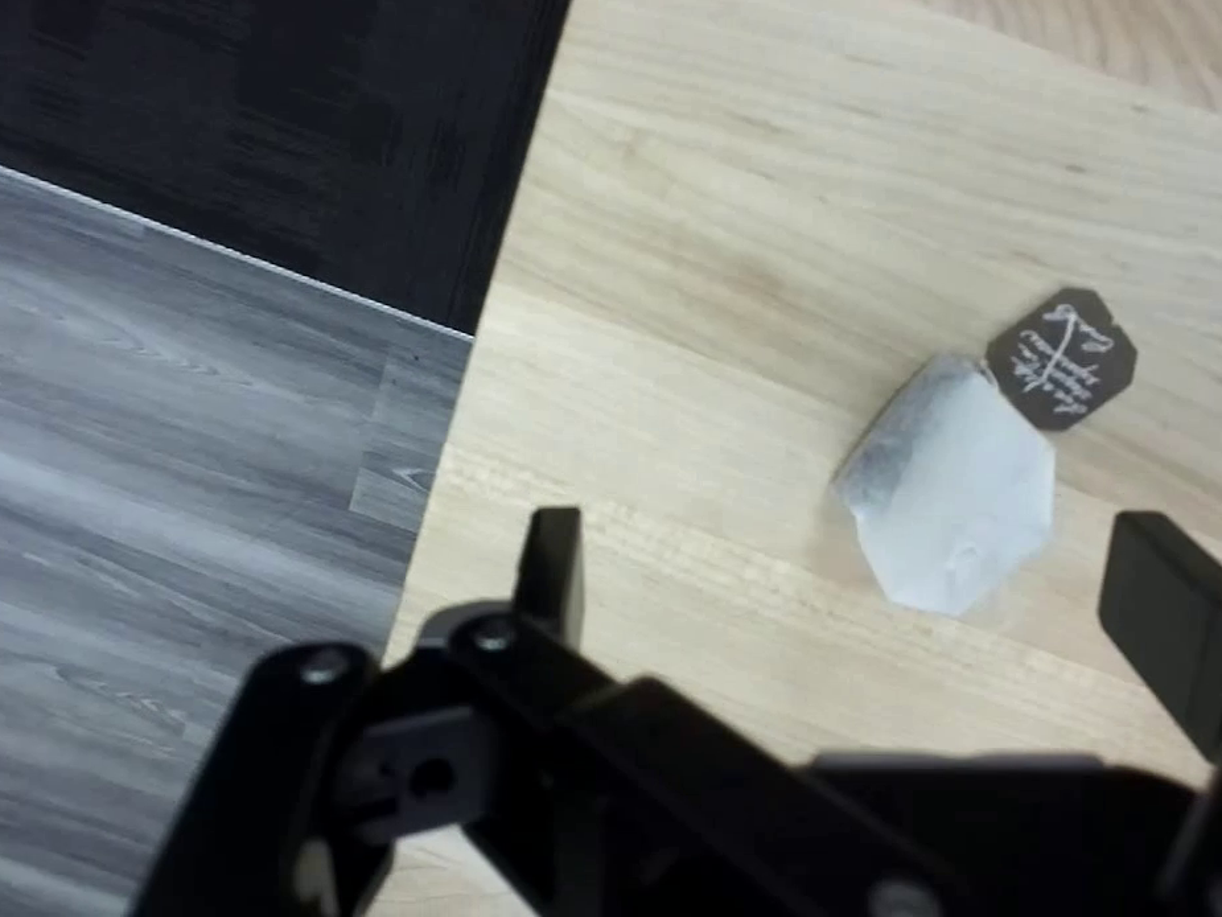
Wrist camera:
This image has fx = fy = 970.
Q: open gripper how much for the white teabag?
A: 4 cm
Q: What distance separates the dark paper tag from the camera?
A: 22 cm
